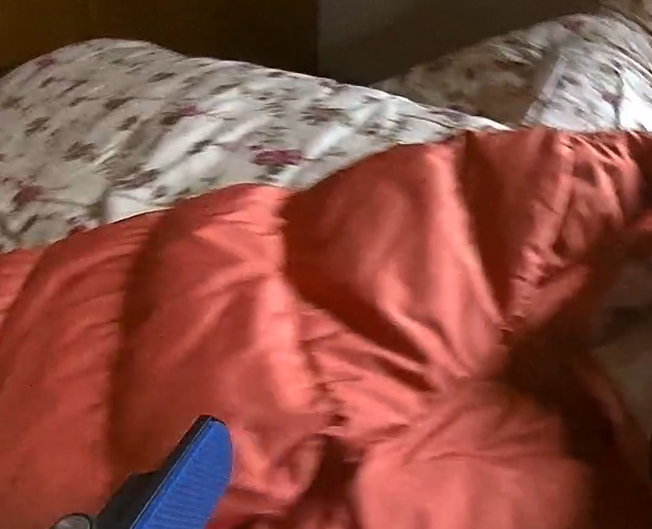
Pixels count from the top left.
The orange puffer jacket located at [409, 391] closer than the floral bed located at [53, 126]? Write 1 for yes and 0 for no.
1
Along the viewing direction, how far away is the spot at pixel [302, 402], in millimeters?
136
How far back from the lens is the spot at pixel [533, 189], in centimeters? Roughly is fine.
19
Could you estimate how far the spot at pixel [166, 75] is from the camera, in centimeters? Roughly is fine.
43
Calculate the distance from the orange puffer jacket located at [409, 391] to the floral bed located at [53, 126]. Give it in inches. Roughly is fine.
16
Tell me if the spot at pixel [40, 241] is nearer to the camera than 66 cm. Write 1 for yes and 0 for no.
1
